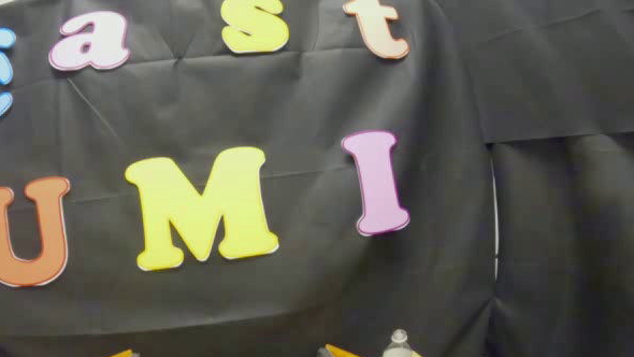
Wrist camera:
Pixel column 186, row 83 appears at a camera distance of 86.6 centimetres.
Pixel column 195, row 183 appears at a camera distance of 83.1 centimetres.
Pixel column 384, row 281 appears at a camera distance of 94.7 centimetres.
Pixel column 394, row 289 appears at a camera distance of 95.7 centimetres.
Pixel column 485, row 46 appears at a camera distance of 109.5 centimetres.
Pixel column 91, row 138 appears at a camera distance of 75.6 centimetres.
